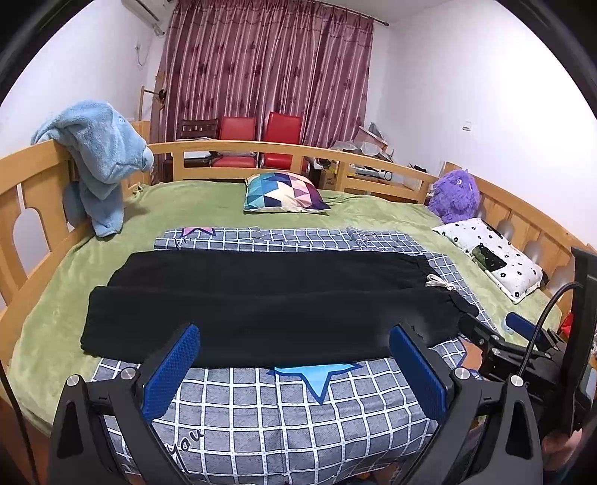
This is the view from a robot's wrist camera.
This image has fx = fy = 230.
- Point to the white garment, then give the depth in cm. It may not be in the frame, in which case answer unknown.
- unknown
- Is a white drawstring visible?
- yes
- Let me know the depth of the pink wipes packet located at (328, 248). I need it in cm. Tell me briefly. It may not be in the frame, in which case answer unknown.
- unknown
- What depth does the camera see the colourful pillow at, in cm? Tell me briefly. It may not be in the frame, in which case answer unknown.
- The depth is 96.5 cm.
